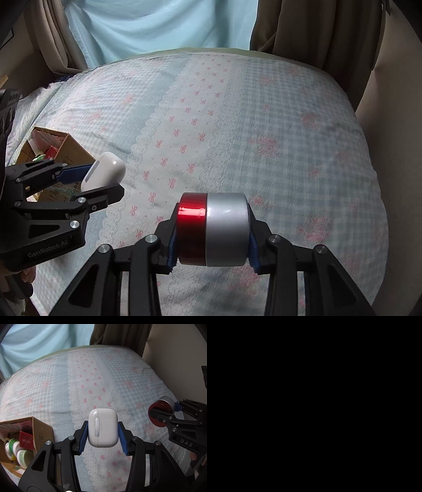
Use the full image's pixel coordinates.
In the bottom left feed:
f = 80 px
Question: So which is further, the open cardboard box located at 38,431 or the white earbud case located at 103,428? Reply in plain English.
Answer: Of the open cardboard box located at 38,431 and the white earbud case located at 103,428, the more distant from the viewpoint is the open cardboard box.

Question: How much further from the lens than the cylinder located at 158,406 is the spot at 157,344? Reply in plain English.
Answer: Relative to the cylinder located at 158,406, the spot at 157,344 is further back by 28.7 cm.

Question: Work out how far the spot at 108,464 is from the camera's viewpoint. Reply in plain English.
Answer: The estimated depth of the spot at 108,464 from the camera is 17.2 cm.

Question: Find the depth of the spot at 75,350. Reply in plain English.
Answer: From the lens, the spot at 75,350 is about 40.0 cm away.

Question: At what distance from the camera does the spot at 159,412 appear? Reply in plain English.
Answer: The depth of the spot at 159,412 is 11.4 cm.

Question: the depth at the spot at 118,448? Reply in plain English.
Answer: The spot at 118,448 appears at a camera distance of 19.8 cm.

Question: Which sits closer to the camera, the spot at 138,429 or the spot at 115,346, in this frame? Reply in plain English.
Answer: Between the spot at 138,429 and the spot at 115,346, the one more in the foreground is the spot at 138,429.

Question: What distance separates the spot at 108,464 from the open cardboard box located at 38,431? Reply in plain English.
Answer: The segment joining the spot at 108,464 and the open cardboard box located at 38,431 has a length of 19.5 cm.

